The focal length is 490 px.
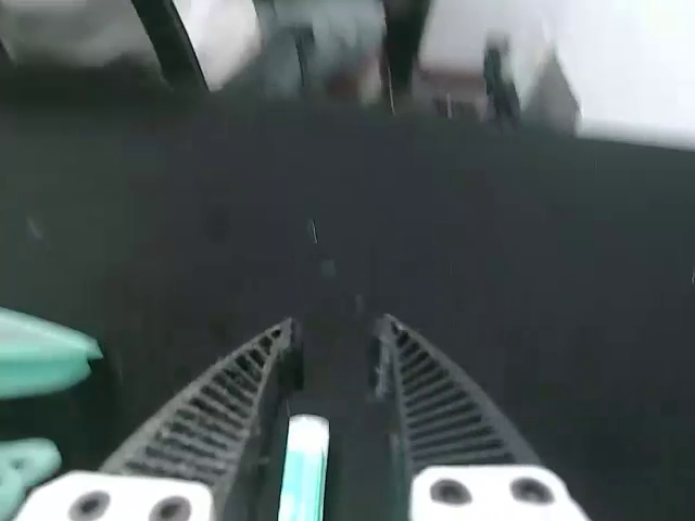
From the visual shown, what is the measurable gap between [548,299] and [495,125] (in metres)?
0.158

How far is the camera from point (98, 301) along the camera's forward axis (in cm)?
28.8

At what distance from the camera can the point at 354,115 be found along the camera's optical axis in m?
0.391

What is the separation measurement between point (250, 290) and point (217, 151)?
12.1 cm

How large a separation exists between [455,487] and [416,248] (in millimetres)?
249

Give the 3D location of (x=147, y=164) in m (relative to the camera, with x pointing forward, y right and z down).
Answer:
(0.348, -0.136, -0.063)

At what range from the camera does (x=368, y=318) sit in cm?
29.1

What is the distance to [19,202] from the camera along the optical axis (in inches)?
12.82

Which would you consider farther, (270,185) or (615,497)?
(270,185)

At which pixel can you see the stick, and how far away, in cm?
[305,457], 23.4 cm

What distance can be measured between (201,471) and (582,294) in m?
0.285

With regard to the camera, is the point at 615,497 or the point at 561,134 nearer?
the point at 615,497

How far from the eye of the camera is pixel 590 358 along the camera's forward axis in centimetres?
28.1

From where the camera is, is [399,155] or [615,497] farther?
[399,155]

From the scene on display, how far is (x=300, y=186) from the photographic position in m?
0.345

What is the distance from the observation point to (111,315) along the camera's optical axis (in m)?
0.283

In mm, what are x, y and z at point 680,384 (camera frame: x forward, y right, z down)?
(277, 191, 74)

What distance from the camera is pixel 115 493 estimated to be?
73mm
